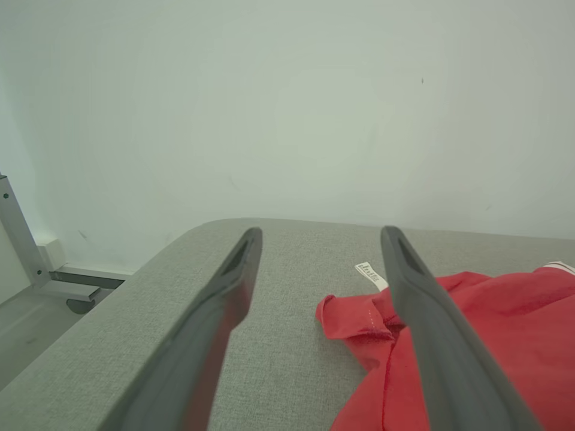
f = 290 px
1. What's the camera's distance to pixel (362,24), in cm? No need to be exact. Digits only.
54
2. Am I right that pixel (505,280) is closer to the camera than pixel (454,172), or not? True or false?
true
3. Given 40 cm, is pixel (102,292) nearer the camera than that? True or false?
false
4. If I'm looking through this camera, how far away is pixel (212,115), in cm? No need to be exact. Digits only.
66
